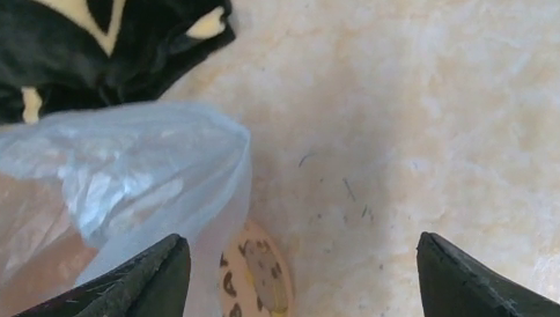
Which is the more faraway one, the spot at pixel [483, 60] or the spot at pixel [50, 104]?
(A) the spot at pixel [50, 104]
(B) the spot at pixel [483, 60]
(A)
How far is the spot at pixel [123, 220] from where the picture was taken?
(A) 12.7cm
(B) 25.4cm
(B)
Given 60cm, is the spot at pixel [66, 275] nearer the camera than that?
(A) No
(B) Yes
(B)
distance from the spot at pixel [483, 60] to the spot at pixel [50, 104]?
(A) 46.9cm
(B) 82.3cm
(A)
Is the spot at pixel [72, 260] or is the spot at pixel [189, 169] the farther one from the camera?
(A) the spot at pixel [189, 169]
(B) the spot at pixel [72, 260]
(B)
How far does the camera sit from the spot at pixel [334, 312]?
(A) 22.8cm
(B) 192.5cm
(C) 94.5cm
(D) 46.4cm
(D)
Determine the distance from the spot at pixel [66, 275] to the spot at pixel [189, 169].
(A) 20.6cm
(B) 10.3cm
(A)
